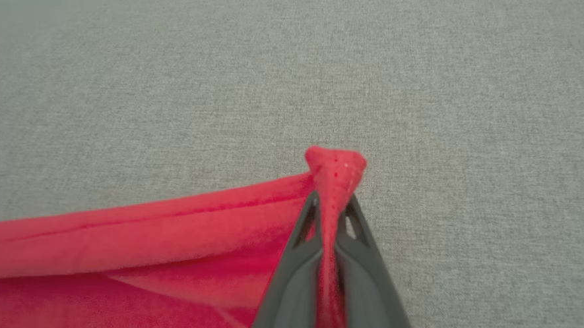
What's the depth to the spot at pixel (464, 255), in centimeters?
15.1 centimeters

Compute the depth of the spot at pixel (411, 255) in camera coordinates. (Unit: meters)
0.155 meters

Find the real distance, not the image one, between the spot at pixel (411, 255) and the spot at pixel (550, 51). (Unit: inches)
7.3 inches

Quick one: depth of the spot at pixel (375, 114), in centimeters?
20.2 centimeters

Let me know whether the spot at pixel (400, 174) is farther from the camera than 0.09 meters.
yes

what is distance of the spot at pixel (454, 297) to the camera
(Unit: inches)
5.6 inches

